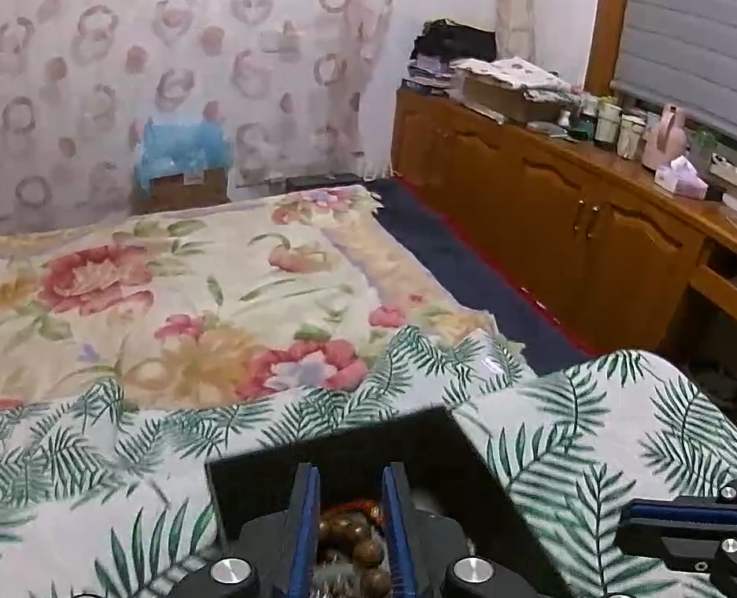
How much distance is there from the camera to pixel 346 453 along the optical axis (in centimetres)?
23.3

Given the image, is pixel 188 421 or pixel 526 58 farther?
pixel 526 58

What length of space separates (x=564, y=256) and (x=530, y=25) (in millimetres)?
1107

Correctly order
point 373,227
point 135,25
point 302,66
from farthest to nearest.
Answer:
point 302,66, point 135,25, point 373,227

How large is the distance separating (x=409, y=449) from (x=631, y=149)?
1639mm

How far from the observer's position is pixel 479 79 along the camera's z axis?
64.86 inches

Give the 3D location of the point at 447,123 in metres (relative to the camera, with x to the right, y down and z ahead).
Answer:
(0.327, -0.731, 1.904)

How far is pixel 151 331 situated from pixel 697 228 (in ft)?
4.301

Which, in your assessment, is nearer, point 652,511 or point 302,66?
point 652,511

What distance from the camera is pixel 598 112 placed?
160.2cm

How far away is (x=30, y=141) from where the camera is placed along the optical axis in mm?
1464

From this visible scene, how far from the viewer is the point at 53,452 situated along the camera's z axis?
19.34 inches

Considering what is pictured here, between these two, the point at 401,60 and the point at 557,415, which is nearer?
the point at 557,415

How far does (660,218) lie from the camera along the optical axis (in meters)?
1.171

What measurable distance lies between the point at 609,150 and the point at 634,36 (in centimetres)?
54.4

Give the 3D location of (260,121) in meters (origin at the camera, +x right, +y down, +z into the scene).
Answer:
(-0.446, -0.759, 1.919)

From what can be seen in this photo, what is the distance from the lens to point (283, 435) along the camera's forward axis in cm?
59.9

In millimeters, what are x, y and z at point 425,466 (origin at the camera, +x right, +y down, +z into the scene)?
(32, 92, 256)

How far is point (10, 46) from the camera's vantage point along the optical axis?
123.7 cm

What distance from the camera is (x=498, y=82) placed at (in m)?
1.545

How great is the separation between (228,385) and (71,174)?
1477 mm

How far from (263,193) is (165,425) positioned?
1612 mm

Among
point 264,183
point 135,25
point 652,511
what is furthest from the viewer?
point 264,183
